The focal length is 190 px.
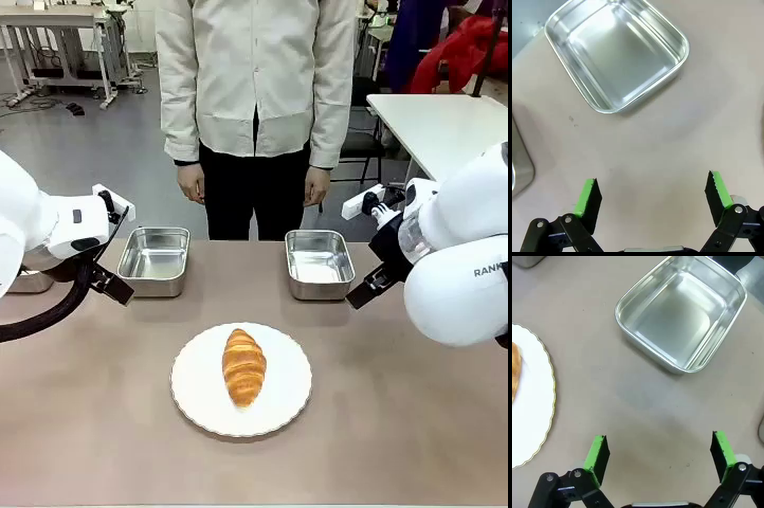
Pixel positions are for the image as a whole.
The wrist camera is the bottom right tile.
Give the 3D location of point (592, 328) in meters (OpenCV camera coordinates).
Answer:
(-0.067, -0.077, 0.262)

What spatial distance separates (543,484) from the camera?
0.263 ft

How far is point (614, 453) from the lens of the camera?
23.9cm

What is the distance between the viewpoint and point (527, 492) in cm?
21.9

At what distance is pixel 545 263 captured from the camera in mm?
275

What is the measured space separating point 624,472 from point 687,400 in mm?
132

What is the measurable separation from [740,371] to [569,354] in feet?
0.848

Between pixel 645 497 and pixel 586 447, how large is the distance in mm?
108

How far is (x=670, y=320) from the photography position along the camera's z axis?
0.270m

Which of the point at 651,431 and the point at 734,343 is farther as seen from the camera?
the point at 734,343

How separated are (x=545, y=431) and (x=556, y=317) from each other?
16.8 cm

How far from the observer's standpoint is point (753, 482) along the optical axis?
0.077 m

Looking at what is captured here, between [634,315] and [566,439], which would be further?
[634,315]

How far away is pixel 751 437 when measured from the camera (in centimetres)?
25.4

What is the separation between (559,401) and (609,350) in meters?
0.097

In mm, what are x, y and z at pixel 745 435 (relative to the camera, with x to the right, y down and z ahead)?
(168, 84, 254)

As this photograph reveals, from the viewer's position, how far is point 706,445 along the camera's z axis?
24.8 centimetres

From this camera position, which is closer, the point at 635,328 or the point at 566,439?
the point at 566,439

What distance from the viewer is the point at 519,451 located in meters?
0.217

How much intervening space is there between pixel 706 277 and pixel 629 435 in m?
0.274

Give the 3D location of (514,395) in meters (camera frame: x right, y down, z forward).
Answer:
(-0.176, 0.019, 0.230)
